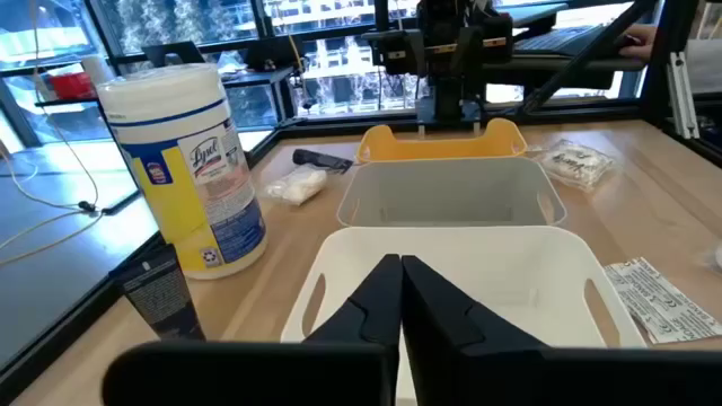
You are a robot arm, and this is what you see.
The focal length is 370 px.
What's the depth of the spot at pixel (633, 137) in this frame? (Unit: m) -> 0.60 m
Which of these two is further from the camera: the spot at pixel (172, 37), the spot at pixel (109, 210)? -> the spot at pixel (172, 37)
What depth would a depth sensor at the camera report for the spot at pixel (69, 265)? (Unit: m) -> 2.01 m
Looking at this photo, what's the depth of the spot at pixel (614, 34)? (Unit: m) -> 0.61 m
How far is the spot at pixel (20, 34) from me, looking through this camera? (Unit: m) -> 3.40 m
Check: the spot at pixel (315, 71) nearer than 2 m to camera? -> no
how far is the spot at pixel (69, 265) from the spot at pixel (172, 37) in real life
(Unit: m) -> 2.34 m
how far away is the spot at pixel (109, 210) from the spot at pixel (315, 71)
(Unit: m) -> 1.99 m
